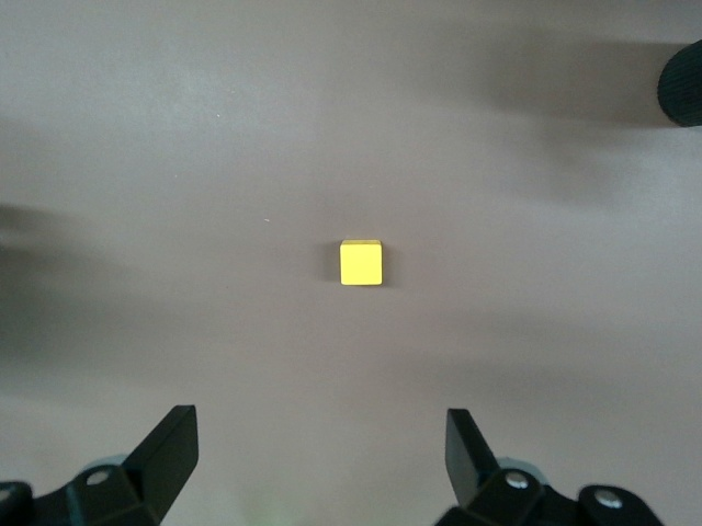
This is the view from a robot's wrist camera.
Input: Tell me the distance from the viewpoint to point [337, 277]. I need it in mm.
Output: Its depth is about 571mm.
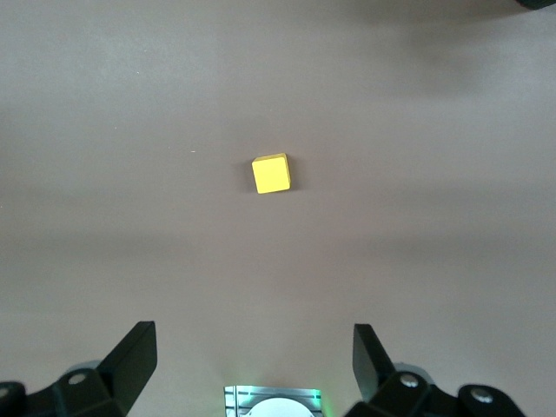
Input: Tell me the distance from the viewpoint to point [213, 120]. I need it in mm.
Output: Its depth is about 535mm.
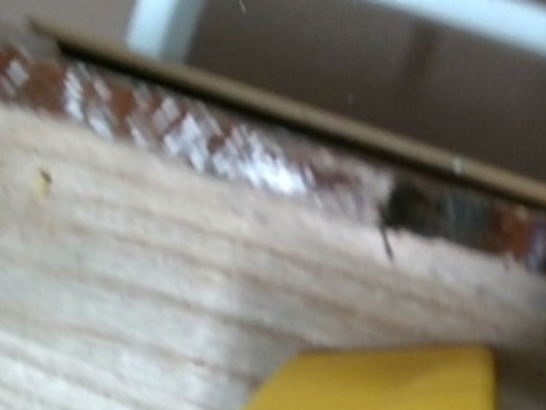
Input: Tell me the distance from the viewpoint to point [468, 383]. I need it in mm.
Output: Its depth is about 145mm.
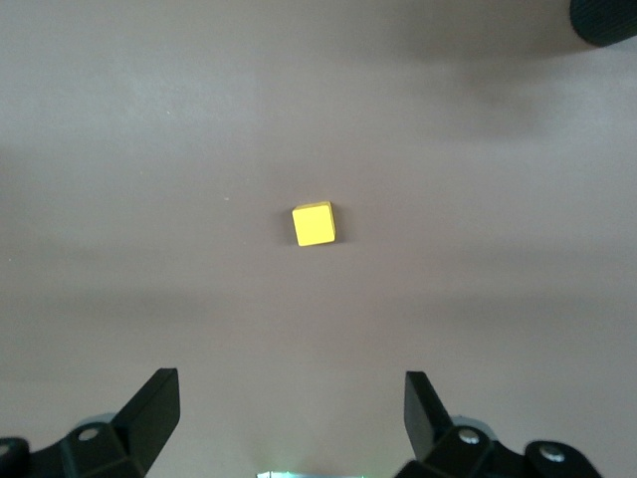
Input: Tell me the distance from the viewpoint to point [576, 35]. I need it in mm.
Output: Its depth is about 488mm.
